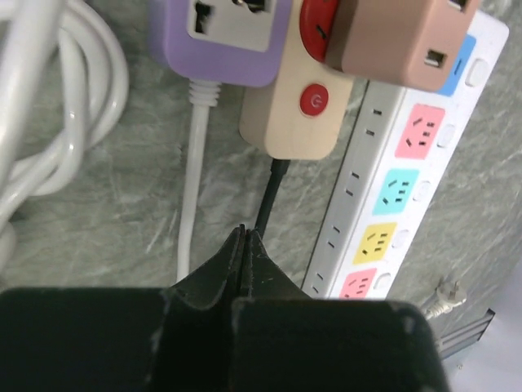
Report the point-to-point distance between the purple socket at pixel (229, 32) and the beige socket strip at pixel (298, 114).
50 mm
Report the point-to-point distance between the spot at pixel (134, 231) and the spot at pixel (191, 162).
51 mm
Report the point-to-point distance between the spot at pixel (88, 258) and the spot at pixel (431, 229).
317 mm
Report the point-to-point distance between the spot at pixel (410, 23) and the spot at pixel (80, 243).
172 mm
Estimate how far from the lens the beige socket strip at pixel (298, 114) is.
153 mm
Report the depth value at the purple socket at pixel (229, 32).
119 mm
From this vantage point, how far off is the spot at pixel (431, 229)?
332 mm
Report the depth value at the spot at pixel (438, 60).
116 mm
